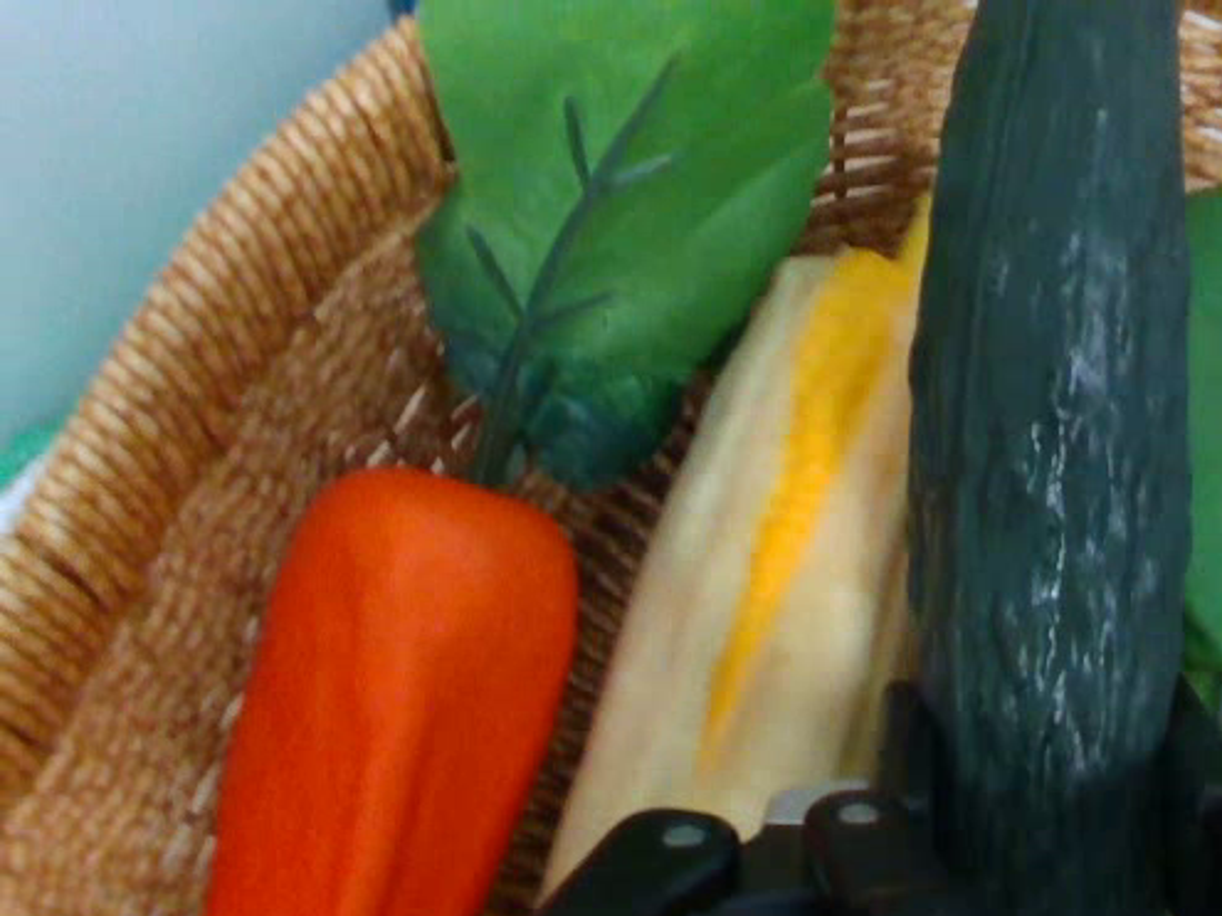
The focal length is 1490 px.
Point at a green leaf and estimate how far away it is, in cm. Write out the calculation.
Location: (630, 211)
Endpoints: (418, 241), (791, 245)
Span in pixels = √((791 − 418)² + (245 − 241)²) = 373 px
Real span ≈ 5.6 cm
Distance from the camera = focal length × real span / span in pixels = 1490 × 5.6 / 373 = 22.4 cm
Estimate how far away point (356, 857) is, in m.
0.205
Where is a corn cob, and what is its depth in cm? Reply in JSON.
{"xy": [764, 593], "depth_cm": 20.6}
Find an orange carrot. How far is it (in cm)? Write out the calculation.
Location: (371, 793)
Endpoints: (217, 808), (488, 886)
Span in pixels = √((488 − 217)² + (886 − 808)²) = 282 px
Real span ≈ 4.0 cm
Distance from the camera = focal length × real span / span in pixels = 1490 × 4.0 / 282 = 21.1 cm
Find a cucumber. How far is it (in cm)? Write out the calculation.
Location: (1047, 470)
Endpoints: (909, 492), (1188, 492)
Span in pixels = 1188 − 909 = 279 px
Real span ≈ 3.3 cm
Distance from the camera = focal length × real span / span in pixels = 1490 × 3.3 / 279 = 17.6 cm
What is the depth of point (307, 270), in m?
0.212
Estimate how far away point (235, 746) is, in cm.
21.6
